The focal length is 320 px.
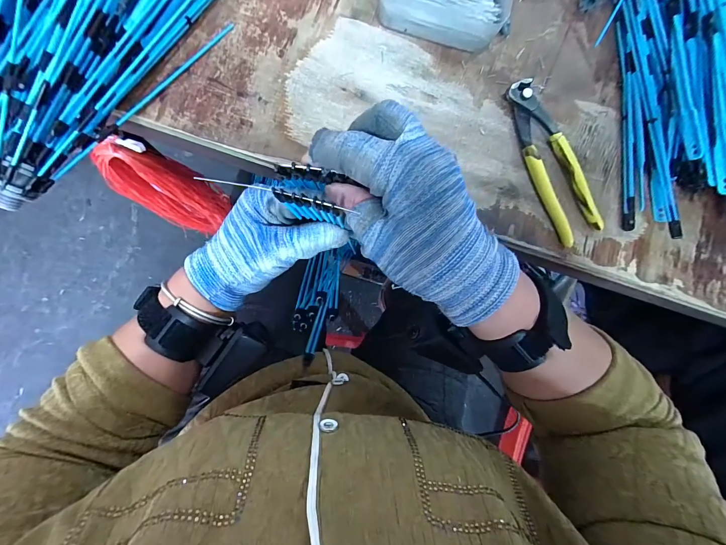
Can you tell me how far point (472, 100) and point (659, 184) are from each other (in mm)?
214

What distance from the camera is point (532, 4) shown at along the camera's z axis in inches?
13.61

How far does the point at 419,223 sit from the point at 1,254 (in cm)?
136.0

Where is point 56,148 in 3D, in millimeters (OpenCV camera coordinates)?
(-226, -91, 238)

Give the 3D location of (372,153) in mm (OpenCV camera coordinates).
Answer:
(5, -58, 158)

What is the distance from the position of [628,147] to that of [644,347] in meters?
0.689

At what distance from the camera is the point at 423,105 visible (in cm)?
31.7

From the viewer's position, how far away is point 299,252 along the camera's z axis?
0.763 ft

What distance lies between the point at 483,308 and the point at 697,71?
0.369m

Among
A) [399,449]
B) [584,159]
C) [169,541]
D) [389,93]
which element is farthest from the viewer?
[584,159]

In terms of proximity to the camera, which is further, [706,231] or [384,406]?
[706,231]

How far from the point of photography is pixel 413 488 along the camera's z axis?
0.167 meters

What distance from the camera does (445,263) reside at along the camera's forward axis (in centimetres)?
16.6

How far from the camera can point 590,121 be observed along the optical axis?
0.347 meters

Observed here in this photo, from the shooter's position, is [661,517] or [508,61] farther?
[508,61]

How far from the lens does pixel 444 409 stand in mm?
439

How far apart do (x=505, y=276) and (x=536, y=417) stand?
0.411ft

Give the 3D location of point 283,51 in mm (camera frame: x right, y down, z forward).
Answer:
(-73, -204, 298)

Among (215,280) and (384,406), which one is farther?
(384,406)

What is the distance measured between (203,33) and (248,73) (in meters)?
0.051

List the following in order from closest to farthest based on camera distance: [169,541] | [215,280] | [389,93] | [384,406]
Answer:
1. [169,541]
2. [215,280]
3. [384,406]
4. [389,93]

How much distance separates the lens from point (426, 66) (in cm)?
31.9

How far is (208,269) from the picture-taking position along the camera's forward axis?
0.237 meters
